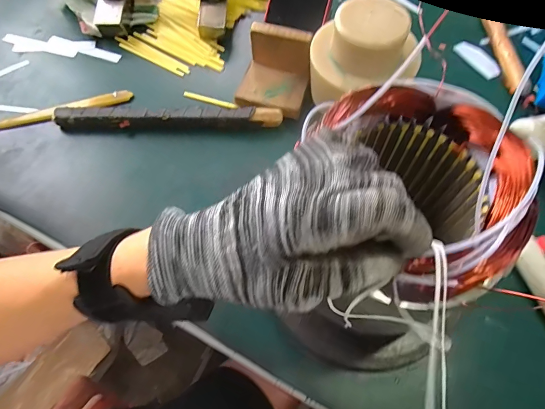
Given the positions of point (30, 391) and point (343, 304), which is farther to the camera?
point (30, 391)

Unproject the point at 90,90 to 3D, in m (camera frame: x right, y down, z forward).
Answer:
(-0.236, -0.147, 0.480)

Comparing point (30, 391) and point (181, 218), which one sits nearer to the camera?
point (181, 218)

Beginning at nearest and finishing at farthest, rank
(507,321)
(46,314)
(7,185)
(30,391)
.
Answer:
(46,314), (507,321), (7,185), (30,391)

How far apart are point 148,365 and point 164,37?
0.833 meters

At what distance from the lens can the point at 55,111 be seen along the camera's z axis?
43.8 centimetres

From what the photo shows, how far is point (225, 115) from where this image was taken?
0.438 meters

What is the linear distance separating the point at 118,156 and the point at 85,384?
0.330m

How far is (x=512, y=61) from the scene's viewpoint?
0.483m

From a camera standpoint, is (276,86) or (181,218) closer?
(181,218)

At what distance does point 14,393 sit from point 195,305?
2.175 feet

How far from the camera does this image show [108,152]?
442 mm

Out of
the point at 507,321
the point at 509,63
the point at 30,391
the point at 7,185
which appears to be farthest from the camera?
the point at 30,391

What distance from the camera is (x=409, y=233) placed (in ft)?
0.545

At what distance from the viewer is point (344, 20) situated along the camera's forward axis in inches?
14.30

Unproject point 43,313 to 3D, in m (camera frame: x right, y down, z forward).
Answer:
(-0.133, 0.063, 0.215)

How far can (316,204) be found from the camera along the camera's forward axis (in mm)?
168

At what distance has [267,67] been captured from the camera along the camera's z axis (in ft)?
1.555

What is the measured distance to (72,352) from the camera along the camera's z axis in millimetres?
691

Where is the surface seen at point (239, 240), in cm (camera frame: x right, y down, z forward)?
(-1.6, 1.8, 18.3)

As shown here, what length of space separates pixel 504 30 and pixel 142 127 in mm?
501

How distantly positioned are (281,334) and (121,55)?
1.395 feet

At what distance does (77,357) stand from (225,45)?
595 millimetres
